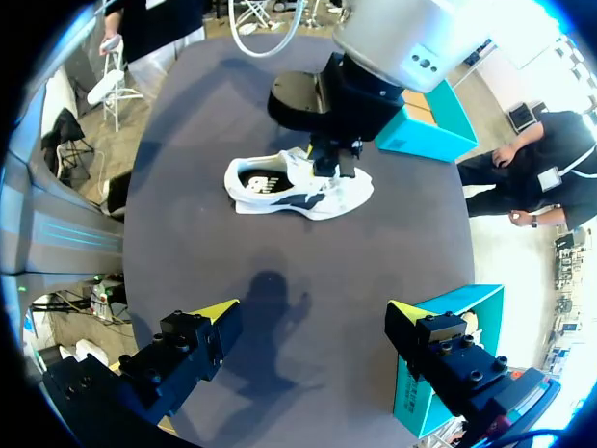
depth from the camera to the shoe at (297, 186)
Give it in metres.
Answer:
0.322m.
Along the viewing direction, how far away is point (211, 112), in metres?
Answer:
0.437m.
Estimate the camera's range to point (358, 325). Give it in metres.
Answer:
0.388m.
